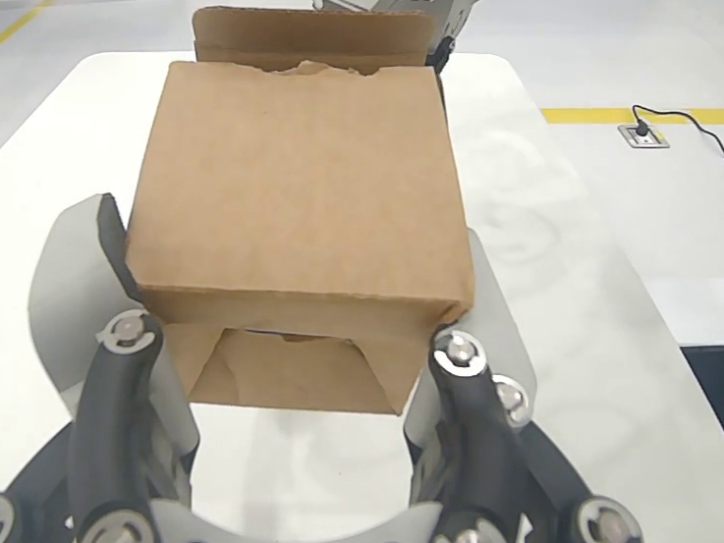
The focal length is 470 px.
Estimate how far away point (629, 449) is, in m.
0.26
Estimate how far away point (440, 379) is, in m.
0.09
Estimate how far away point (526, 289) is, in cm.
34.6
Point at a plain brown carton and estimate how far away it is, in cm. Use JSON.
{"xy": [301, 244], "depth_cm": 10.5}
